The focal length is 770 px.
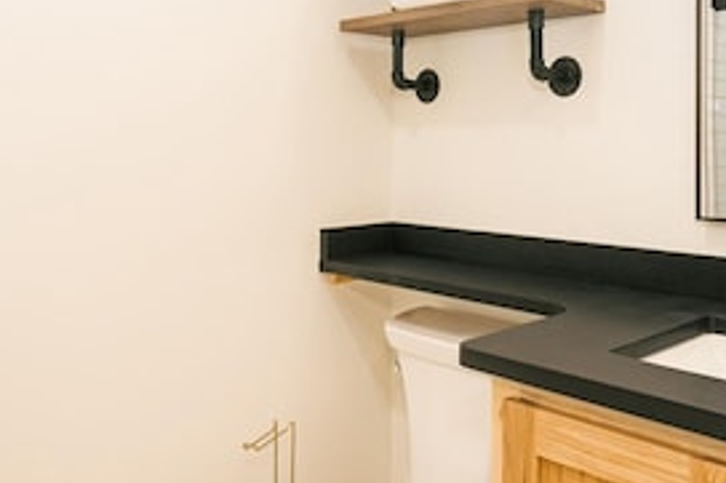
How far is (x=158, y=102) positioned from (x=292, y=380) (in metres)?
0.74

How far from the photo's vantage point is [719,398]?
95 cm

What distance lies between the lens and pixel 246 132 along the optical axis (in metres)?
1.76

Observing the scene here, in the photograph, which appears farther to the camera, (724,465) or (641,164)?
(641,164)

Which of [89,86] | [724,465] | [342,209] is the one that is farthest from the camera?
[342,209]

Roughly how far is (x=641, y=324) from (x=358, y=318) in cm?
89

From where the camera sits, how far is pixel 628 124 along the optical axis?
1554 millimetres

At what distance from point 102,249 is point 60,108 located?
289 mm

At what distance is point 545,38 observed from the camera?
5.53ft

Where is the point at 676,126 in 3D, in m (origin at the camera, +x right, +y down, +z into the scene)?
(0.63, -0.23, 1.47)

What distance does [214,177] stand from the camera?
1725 millimetres

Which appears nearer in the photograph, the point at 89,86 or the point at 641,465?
the point at 641,465

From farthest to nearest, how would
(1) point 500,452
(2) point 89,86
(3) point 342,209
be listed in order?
(3) point 342,209, (2) point 89,86, (1) point 500,452

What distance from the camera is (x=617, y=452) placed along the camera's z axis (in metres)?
1.06

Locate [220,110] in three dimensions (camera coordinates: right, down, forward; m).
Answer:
(-0.31, -0.30, 1.71)

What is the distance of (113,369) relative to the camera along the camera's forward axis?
1.64 metres

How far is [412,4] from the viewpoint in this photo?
65.2 inches

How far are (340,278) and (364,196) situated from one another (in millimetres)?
225

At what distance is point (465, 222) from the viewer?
193 cm

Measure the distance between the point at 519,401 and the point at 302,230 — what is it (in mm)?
854

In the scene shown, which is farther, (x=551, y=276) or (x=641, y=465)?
(x=551, y=276)

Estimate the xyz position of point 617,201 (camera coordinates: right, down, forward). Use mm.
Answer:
(549, -89, 1603)

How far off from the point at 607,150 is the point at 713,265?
325mm
